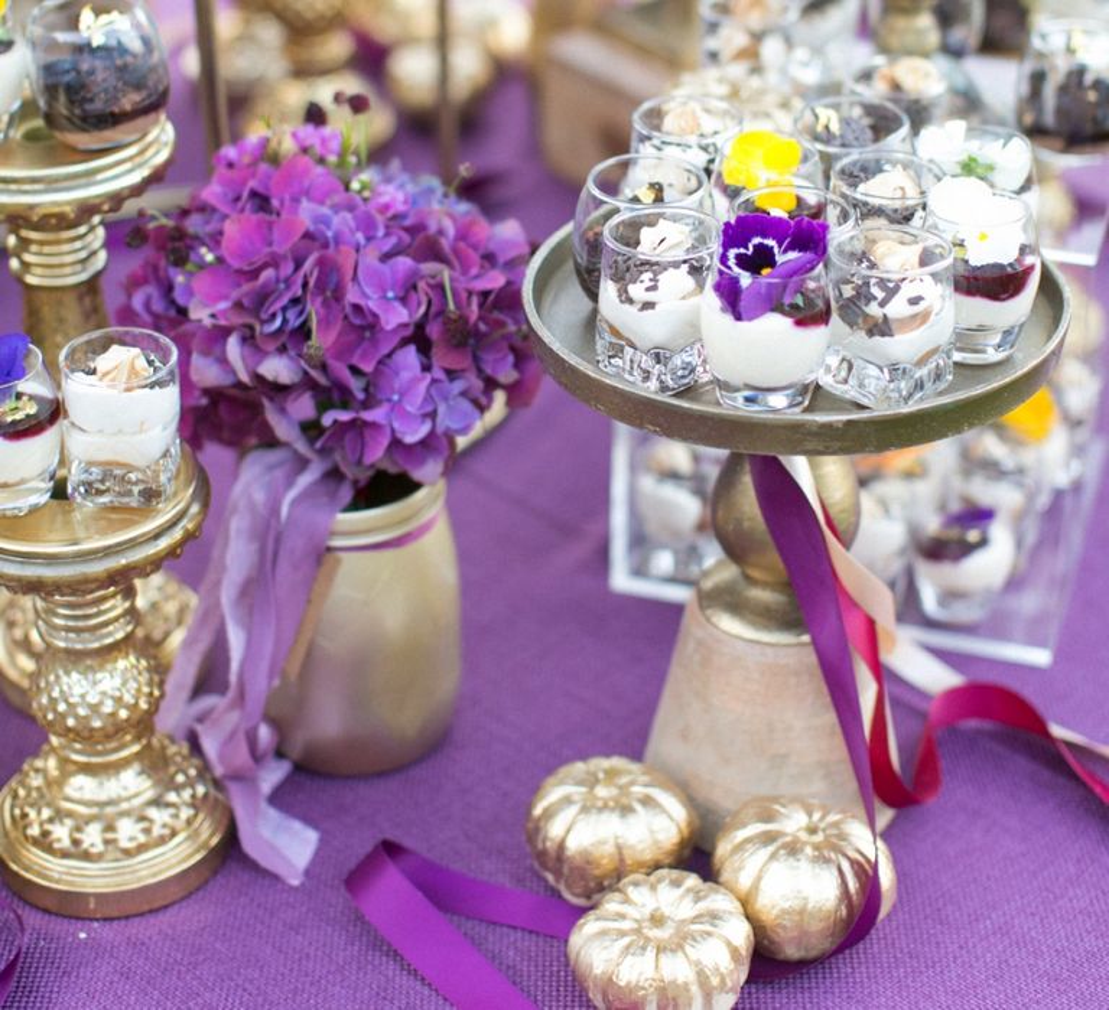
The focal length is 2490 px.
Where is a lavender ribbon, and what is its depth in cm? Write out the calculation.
Location: (257, 641)
Endpoints: (244, 849), (275, 450)
Span in pixels = sqrt((275 - 244)^2 + (849 - 450)^2) = 400 px
True span: about 18.4 cm
Depth = focal length * true span / span in pixels = 2490 * 18.4 / 400 = 114.5 cm
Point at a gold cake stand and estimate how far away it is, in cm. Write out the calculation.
Location: (750, 598)
Endpoints: (711, 844), (780, 416)
Span in pixels = sqrt((780 - 711)^2 + (844 - 416)^2) = 434 px
True span: about 19.5 cm
Depth = focal length * true span / span in pixels = 2490 * 19.5 / 434 = 111.9 cm
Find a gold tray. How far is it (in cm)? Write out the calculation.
Location: (823, 411)
Endpoints: (542, 359), (1031, 394)
Span in pixels = sqrt((1031 - 542)^2 + (394 - 359)^2) = 490 px
True span: about 20.0 cm
Depth = focal length * true span / span in pixels = 2490 * 20.0 / 490 = 101.6 cm
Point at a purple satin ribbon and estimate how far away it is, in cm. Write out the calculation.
Location: (442, 889)
Endpoints: (416, 967), (836, 612)
Span in pixels = sqrt((836 - 416)^2 + (967 - 612)^2) = 550 px
True span: about 24.3 cm
Depth = focal length * true span / span in pixels = 2490 * 24.3 / 550 = 110.0 cm
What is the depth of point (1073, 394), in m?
1.427
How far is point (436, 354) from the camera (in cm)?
110.0
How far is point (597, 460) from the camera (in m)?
1.480
